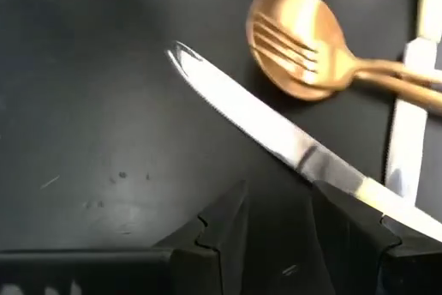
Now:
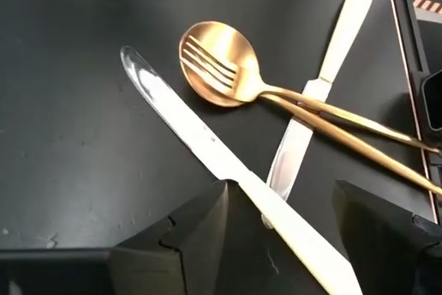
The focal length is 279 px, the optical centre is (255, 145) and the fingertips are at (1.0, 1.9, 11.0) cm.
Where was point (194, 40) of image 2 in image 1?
[267, 19]
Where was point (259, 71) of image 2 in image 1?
[345, 43]
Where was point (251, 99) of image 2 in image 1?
[344, 82]
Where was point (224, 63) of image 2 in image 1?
[304, 42]
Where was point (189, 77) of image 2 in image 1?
[268, 69]
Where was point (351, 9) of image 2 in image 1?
out of view
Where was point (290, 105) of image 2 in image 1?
[392, 81]
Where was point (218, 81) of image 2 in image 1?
[300, 67]
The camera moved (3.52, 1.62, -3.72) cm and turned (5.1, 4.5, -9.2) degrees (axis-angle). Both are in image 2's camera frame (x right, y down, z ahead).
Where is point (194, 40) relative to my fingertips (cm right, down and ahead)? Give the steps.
Same point in image 1: (267, 19)
Lens distortion: small
With the camera's turn undone = (267, 19) rotated by (-5.1, -4.5, 9.2) degrees = (262, 50)
Disparity in x = 262 - 194 = 68 px
Pixels from centre = 262 - 255 = 7 px
Depth = (focal length * move right - pixels from centre * move ahead) / disparity = (279 * 3.52 - 7 * (-3.72)) / 68 = (982.08 - (-26.04)) / 68 = 1008.12 / 68 = 14.8 cm
Right of the camera = (x - centre x) * depth / focal length = (194 - 255) * 14.8 / 279 = -3.2 cm
Down from the camera = (y - centre y) * depth / focal length = (40 - 145) * 14.8 / 279 = -5.6 cm
Offset = (right, down, depth) - fingertips = (-3.2, -5.6, 14.8) - (1.0, 1.9, 11.0) = (-4.2, -7.5, 3.8) cm
If I closed now, would that point be between the fingertips? no
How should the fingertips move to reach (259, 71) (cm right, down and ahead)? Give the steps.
Same point in image 1: (345, 43)
Lens distortion: small
With the camera's turn undone = (345, 43) rotated by (-5.1, -4.5, 9.2) degrees = (332, 85)
Disparity in x = 332 - 259 = 73 px
Pixels from centre = 332 - 255 = 77 px
Depth = (focal length * move right - pixels from centre * move ahead) / disparity = (279 * 3.52 - 77 * (-3.72)) / 73 = (982.08 - (-286.44)) / 73 = 1268.52 / 73 = 17.4 cm
Right of the camera = (x - centre x) * depth / focal length = (259 - 255) * 17.4 / 279 = 0.2 cm
Down from the camera = (y - centre y) * depth / focal length = (71 - 145) * 17.4 / 279 = -4.6 cm
Offset = (right, down, depth) - fingertips = (0.2, -4.6, 17.4) - (1.0, 1.9, 11.0) = (-0.8, -6.5, 6.4) cm
If I closed now, would that point be between the fingertips? no
